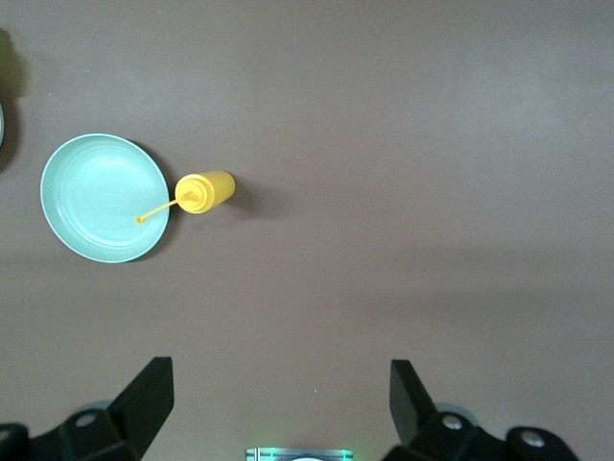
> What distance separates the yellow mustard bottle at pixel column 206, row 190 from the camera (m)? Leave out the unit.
0.442
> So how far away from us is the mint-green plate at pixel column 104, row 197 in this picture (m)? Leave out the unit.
0.583
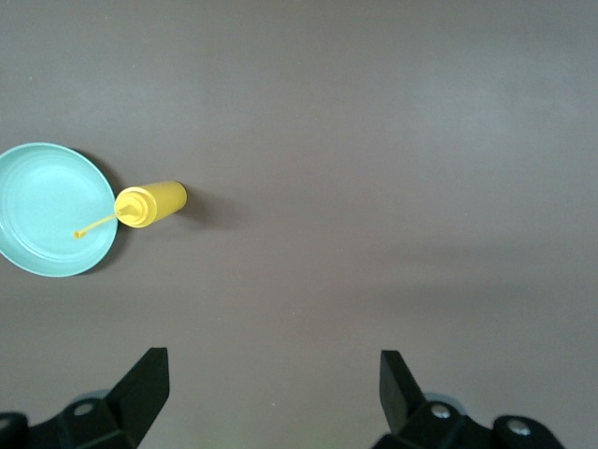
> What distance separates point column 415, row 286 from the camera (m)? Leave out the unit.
0.586
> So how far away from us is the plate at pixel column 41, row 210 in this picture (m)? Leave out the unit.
0.546
